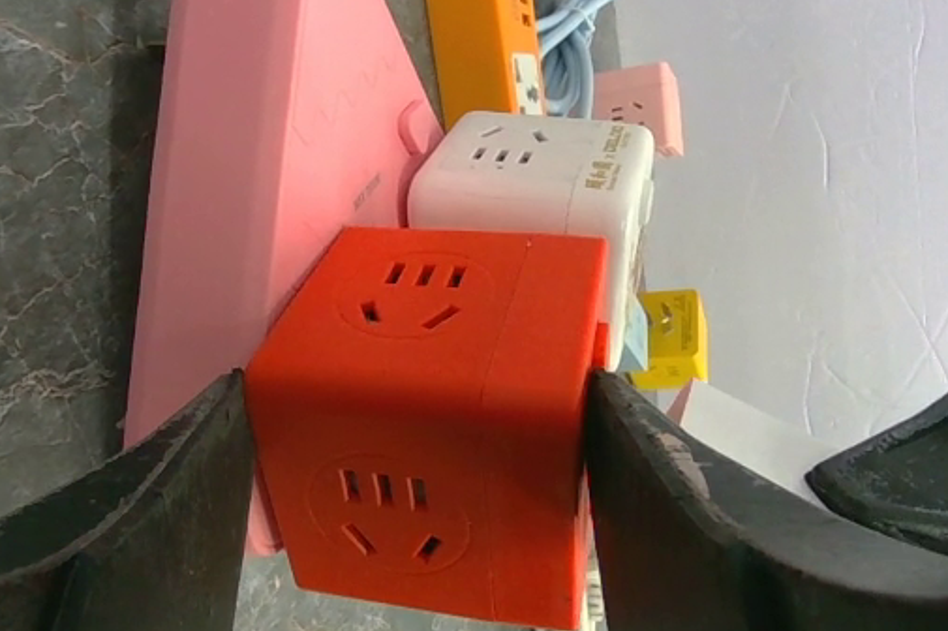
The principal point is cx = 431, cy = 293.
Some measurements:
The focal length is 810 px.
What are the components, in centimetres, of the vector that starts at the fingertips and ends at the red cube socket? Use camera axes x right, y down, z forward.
0.2, -0.9, -1.0
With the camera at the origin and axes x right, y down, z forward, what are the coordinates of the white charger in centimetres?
2.3, -3.0, 20.5
